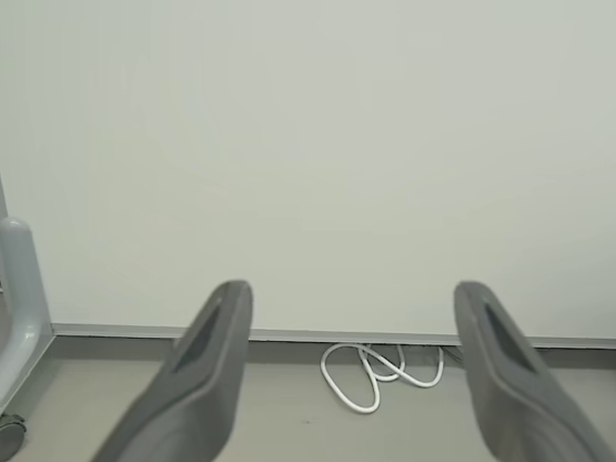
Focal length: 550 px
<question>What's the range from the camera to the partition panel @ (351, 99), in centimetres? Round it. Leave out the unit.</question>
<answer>66</answer>
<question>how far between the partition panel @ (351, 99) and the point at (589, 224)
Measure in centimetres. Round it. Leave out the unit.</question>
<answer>38</answer>
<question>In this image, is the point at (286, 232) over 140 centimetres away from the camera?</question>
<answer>No.</answer>
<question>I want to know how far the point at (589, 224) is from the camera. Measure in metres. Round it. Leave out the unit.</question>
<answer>0.73</answer>
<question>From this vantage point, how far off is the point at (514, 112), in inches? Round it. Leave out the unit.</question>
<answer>26</answer>
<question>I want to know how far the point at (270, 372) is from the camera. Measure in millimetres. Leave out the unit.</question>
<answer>845</answer>
